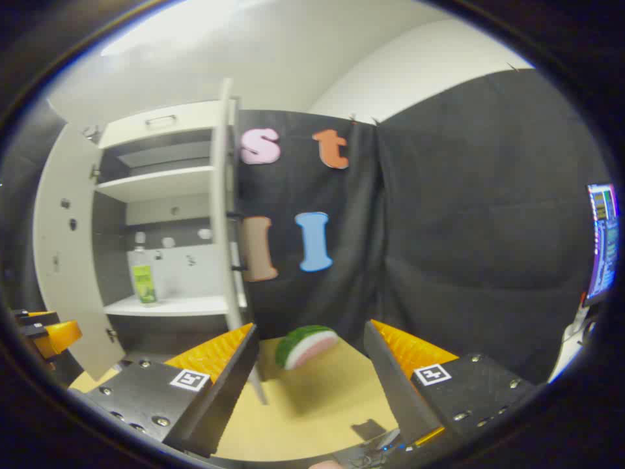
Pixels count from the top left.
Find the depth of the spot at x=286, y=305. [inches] 37.0 inches
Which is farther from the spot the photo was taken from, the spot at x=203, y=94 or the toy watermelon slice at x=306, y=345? the spot at x=203, y=94
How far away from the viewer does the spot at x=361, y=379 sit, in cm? 56.6 centimetres
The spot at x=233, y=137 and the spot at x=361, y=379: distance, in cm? 100.6 centimetres
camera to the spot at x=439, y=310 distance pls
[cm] 80.0 centimetres
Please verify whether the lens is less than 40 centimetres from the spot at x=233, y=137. no
